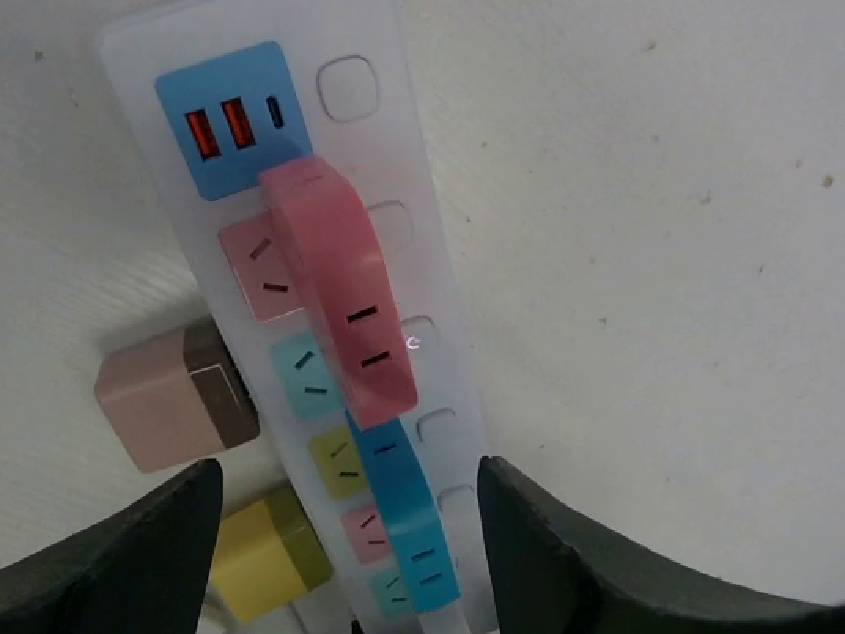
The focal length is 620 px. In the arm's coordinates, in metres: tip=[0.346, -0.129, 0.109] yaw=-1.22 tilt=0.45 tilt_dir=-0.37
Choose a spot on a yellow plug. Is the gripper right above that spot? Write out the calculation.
Yellow plug: at (271, 560)
Where the gripper would land: (316, 388)
Error right in the picture ≈ -0.016 m
Error up in the picture ≈ -0.093 m
Picture right, in the arm's axes = (cos(yaw), sin(yaw)) = (cos(-1.22), sin(-1.22)) = (0.344, -0.939)
Picture up, in the arm's axes = (-sin(yaw), cos(yaw)) = (0.939, 0.344)
Move = error right · picture right + error up · picture up = -0.016 · (0.344, -0.939) + (-0.093) · (0.939, 0.344) = (-0.093, -0.017) m
Target = tip + move = (0.346, -0.129) + (-0.093, -0.017) = (0.253, -0.146) m
Distance to move = √((-0.093)² + (-0.017)²) = 0.095 m
Lined up (within 0.02 m)? 0.095 ≥ 0.02, so no
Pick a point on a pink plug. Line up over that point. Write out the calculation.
Pink plug: at (323, 230)
Where the gripper would land: (316, 388)
Error right in the picture ≈ -0.004 m
Error up in the picture ≈ 0.058 m
Picture right, in the arm's axes = (cos(yaw), sin(yaw)) = (cos(-1.22), sin(-1.22)) = (0.344, -0.939)
Picture up, in the arm's axes = (-sin(yaw), cos(yaw)) = (0.939, 0.344)
Move = error right · picture right + error up · picture up = -0.004 · (0.344, -0.939) + 0.058 · (0.939, 0.344) = (0.053, 0.024) m
Target = tip + move = (0.346, -0.129) + (0.053, 0.024) = (0.399, -0.105) m
Distance to move = √(0.053² + 0.024²) = 0.058 m
Already lined up (within 0.02 m)? 0.058 ≥ 0.02, so no
